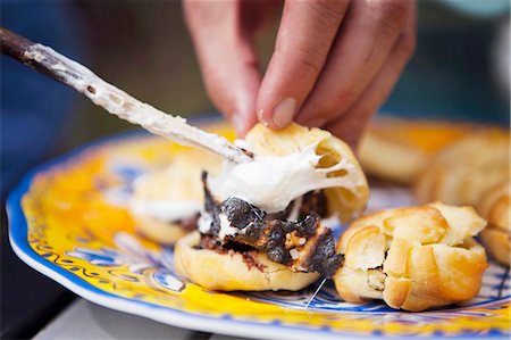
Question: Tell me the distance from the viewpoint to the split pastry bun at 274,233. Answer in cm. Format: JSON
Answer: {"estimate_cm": 31.0}

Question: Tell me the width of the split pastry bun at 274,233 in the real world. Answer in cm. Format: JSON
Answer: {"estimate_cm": 4.7}

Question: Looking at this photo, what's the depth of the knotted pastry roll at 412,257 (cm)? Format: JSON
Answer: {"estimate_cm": 30.4}

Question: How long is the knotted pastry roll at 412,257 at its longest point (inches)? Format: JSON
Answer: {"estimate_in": 1.7}

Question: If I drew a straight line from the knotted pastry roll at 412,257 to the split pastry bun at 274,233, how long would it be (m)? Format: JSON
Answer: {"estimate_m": 0.042}

